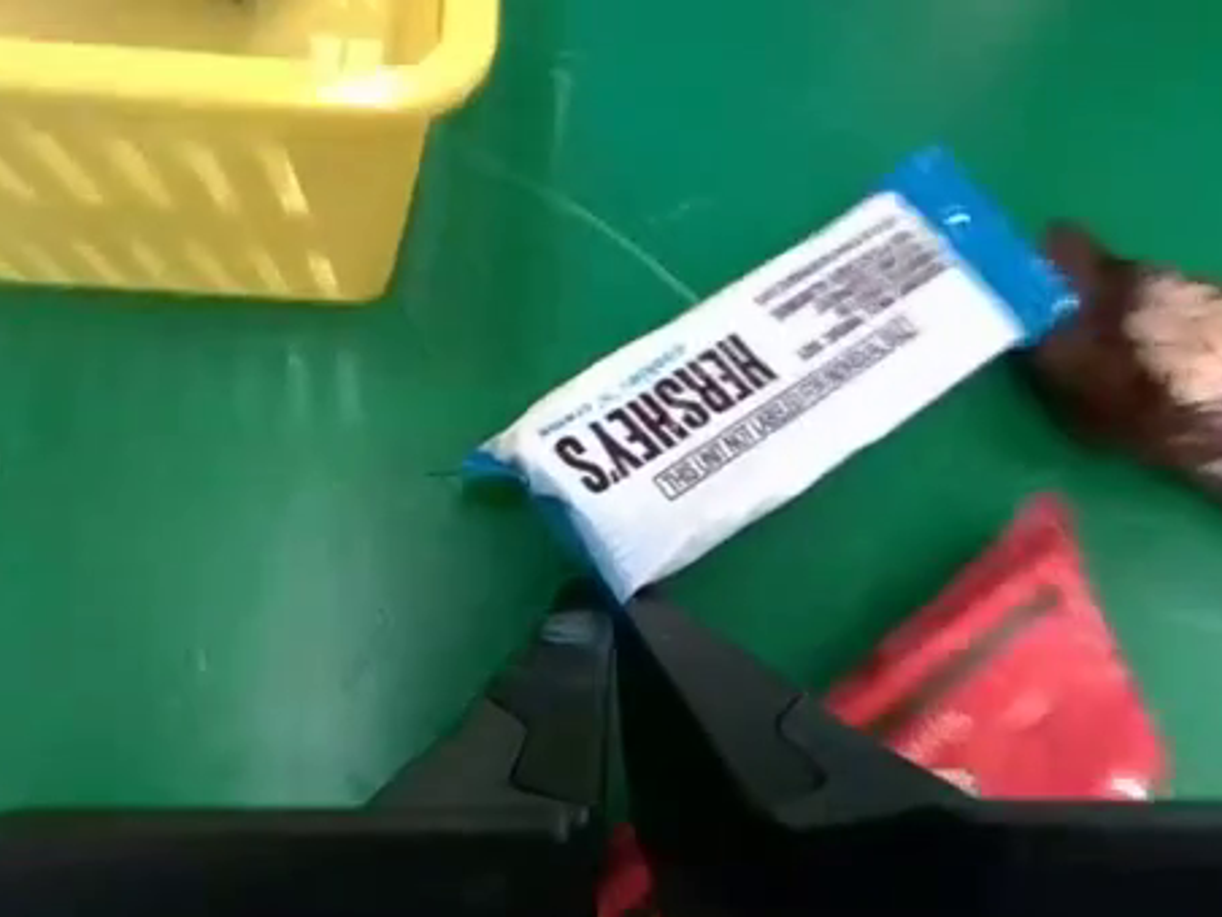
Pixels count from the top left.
The physical width of the blue-and-white candy bar at pixel (769, 366) comes out to 28 mm.
The scene depth at the red candy at pixel (1012, 688) is 108 mm.
Along the camera's viewing axis, the blue-and-white candy bar at pixel (769, 366) is 112 mm out.
Measured in 3D, the distance from the blue-and-white candy bar at pixel (769, 366) to the red candy at pixel (1012, 688) is 50 mm.
